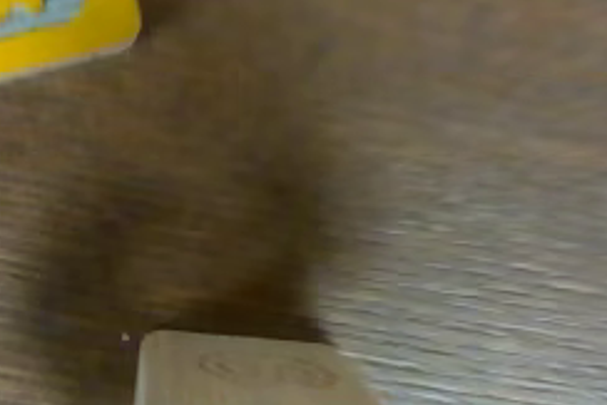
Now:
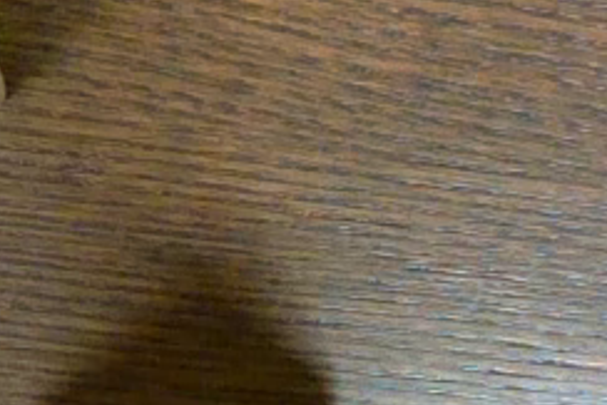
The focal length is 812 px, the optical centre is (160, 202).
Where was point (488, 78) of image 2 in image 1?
[518, 54]
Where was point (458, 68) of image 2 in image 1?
[495, 46]
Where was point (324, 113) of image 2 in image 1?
[387, 73]
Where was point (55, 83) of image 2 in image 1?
[178, 33]
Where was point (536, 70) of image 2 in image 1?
[556, 52]
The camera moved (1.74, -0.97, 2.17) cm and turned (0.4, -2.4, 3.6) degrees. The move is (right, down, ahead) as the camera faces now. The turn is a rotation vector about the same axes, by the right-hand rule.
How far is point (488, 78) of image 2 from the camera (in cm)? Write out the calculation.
Same point in image 1: (518, 54)
Lens distortion: small
With the camera's turn undone = (518, 54) rotated by (-0.4, 2.4, -3.6) degrees = (549, 33)
Shift in x = 549 - 488 = 61 px
Pixels from centre = 549 - 160 = 389 px
Depth = (focal length * move right - pixels from centre * move ahead) / shift = (812 * 1.74 - 389 * 2.17) / 61 = (1412.88 - 844.13) / 61 = 568.75 / 61 = 9.3 cm
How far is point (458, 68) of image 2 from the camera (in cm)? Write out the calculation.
Same point in image 1: (495, 46)
Lens distortion: small
With the camera's turn undone = (495, 46) rotated by (-0.4, 2.4, -3.6) degrees = (524, 27)
Shift in x = 524 - 458 = 66 px
Pixels from centre = 524 - 160 = 364 px
Depth = (focal length * move right - pixels from centre * move ahead) / shift = (812 * 1.74 - 364 * 2.17) / 66 = (1412.88 - 789.88) / 66 = 623 / 66 = 9.4 cm
